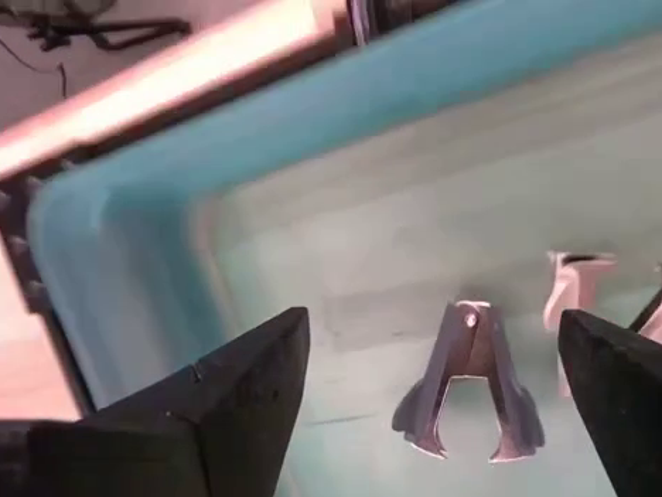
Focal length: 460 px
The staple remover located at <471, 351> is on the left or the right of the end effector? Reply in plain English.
It's right for the staple remover located at <471, 351>.
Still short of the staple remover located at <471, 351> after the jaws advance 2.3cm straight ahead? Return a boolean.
True
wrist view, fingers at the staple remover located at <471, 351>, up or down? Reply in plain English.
It's down.
